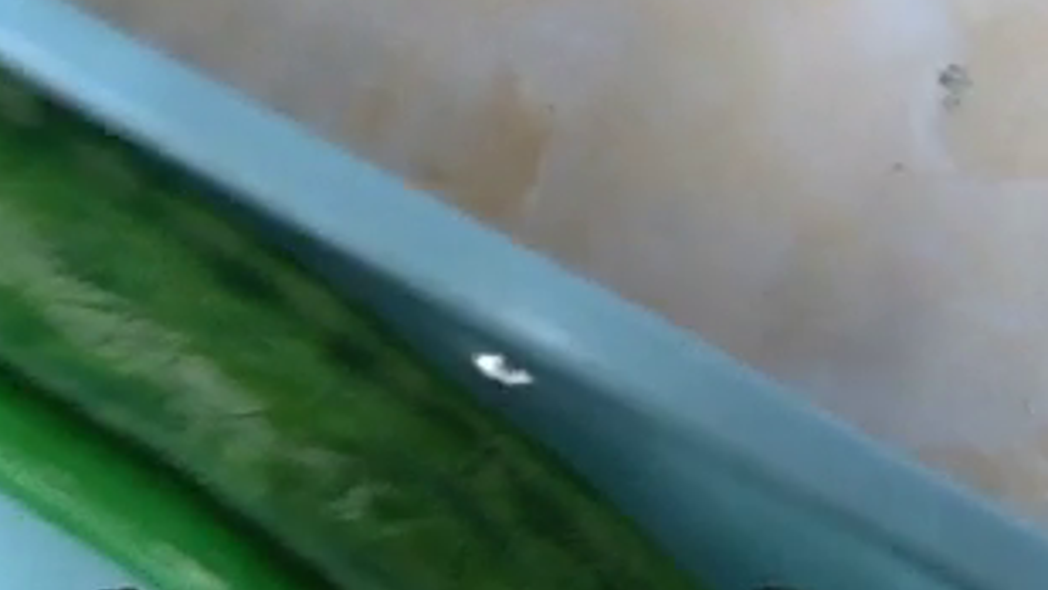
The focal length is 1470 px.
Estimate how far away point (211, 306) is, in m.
0.16
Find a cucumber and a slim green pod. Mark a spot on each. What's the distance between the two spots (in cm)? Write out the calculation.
Cucumber: at (69, 306), depth ~ 16.0 cm
Slim green pod: at (35, 459), depth ~ 17.6 cm
Difference in the image plane ~ 1.9 cm
Depth difference = 17.6 - 16.0 = 1.6 cm
Straight-line distance = sqrt(difference in the image plane**2 + depth difference**2) = sqrt(1.9**2 + 1.6**2) = 2.5 cm
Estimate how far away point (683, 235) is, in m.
0.18
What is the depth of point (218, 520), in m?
0.17
